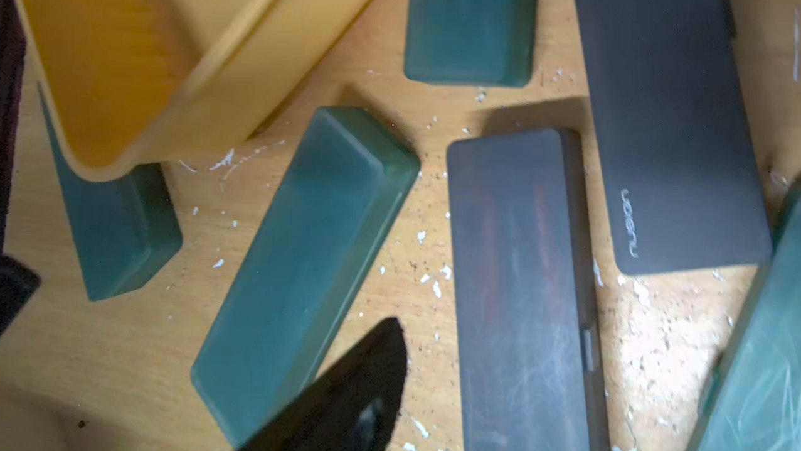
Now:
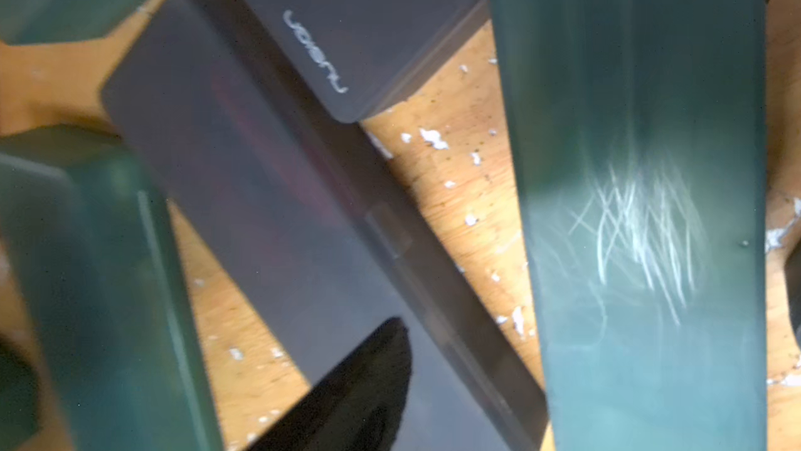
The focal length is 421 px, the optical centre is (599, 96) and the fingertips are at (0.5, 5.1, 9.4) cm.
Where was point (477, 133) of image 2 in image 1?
[676, 310]
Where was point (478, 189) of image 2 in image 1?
[655, 347]
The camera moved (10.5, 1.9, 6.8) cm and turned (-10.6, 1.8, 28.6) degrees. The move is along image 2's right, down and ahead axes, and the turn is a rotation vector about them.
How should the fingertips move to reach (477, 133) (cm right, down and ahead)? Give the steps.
Match in image 1: (676, 310)
Lens distortion: small
Without the rotation = (676, 310) rotated by (10.6, -1.8, -28.6) degrees = (727, 167)
Disparity in x = 727 - 477 = 250 px
Pixels from centre = 727 - 599 = 128 px
Depth = (focal length × move right - pixels from centre × move ahead) / disparity = (421 × 10.5 - 128 × 6.8) / 250 = (4420.5 - 870.4) / 250 = 3550.1 / 250 = 14.2 cm
Right of the camera = (x - centre x) × depth / focal length = (477 - 599) × 14.2 / 421 = -4.1 cm
Down from the camera = (y - centre y) × depth / focal length = (133 - 96) × 14.2 / 421 = 1.2 cm
Offset = (right, down, depth) - fingertips = (-4.1, 1.2, 14.2) - (0.5, 5.1, 9.4) = (-4.6, -3.9, 4.8) cm
Would the fingertips close on that exact spot? no
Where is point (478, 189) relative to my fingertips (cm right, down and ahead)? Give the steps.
Match in image 1: (655, 347)
Lens distortion: small
Without the rotation = (655, 347) rotated by (10.6, -1.8, -28.6) degrees = (724, 205)
Disparity in x = 724 - 478 = 246 px
Pixels from centre = 724 - 599 = 125 px
Depth = (focal length × move right - pixels from centre × move ahead) / disparity = (421 × 10.5 - 125 × 6.8) / 246 = (4420.5 - 850) / 246 = 3570.5 / 246 = 14.5 cm
Right of the camera ≈ -4.2 cm
Down from the camera ≈ 3.0 cm
Offset = (right, down, depth) - fingertips = (-4.2, 3.0, 14.5) - (0.5, 5.1, 9.4) = (-4.7, -2.1, 5.1) cm
Would the fingertips close on that exact spot? no
